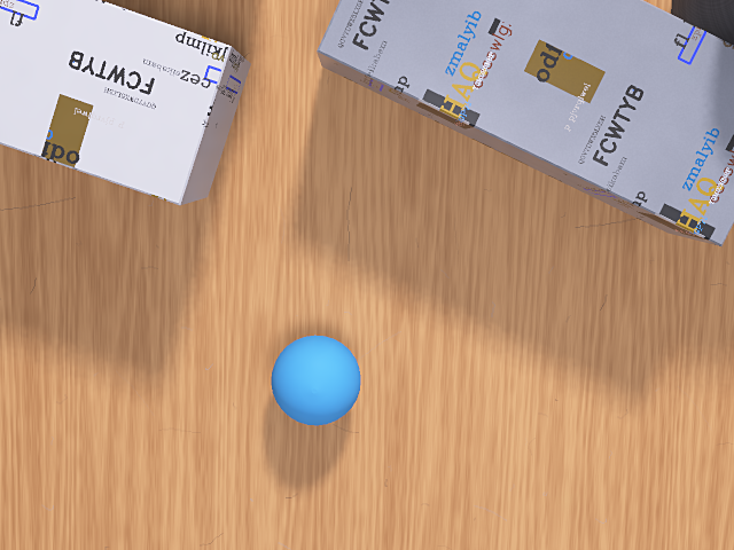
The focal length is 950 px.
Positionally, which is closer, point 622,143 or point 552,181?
point 622,143

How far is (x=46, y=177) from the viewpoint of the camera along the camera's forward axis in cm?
46.2

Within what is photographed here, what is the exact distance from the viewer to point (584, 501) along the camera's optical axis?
488mm

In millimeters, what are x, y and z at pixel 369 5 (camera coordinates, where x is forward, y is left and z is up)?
(386, -1, 109)

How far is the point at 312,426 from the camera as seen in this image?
480mm

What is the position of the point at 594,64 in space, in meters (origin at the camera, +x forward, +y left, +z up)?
(0.390, -0.093, 0.086)

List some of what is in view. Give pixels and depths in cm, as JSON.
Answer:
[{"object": "ball", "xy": [315, 379], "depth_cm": 43.4}]

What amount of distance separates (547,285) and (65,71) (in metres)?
0.24

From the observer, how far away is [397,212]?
46.7cm

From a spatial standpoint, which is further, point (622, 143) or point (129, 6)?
point (129, 6)

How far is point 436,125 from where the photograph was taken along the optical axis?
0.46 metres

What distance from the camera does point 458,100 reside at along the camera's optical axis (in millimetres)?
391

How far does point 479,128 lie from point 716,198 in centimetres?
10.3

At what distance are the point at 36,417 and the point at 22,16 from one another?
203 millimetres

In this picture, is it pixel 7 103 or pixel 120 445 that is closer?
pixel 7 103

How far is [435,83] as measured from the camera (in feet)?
1.28

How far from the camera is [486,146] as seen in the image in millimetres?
464

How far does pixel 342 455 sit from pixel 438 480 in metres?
0.05
